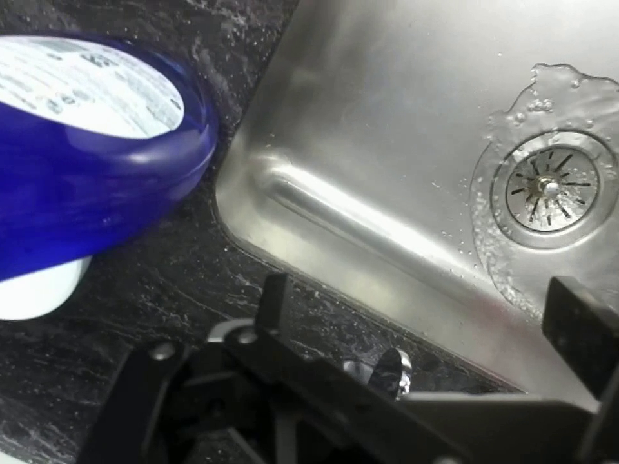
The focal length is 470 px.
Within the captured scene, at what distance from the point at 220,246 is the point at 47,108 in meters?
0.177

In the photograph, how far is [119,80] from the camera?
0.205m

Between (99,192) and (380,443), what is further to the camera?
(99,192)

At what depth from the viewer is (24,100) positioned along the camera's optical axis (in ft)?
0.493

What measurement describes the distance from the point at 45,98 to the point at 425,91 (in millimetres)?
320

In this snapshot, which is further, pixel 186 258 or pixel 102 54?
pixel 186 258

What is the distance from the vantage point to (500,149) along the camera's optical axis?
0.418 metres

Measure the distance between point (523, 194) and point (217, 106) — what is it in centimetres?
29.5

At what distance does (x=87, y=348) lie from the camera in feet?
1.135

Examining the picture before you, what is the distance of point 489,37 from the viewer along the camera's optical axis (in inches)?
15.11

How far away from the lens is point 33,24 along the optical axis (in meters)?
0.283

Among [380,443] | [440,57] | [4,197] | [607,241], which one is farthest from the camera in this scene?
[607,241]

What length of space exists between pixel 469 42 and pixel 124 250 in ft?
1.034

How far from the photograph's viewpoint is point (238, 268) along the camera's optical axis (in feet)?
1.074

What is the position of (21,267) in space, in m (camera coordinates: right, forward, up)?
(-0.090, 0.154, -0.011)

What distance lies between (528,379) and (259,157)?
1.002 ft

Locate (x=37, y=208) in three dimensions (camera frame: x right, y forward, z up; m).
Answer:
(-0.081, 0.147, 0.007)

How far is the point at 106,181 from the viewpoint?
0.167 meters

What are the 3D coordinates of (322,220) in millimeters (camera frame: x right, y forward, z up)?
(12, 420, 11)

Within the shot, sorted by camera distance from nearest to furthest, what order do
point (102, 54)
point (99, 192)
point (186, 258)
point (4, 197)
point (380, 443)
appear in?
point (380, 443)
point (4, 197)
point (99, 192)
point (102, 54)
point (186, 258)

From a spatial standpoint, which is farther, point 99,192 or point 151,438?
point 99,192

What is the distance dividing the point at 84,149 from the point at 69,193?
0.015 metres

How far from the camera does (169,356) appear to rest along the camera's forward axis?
106 mm
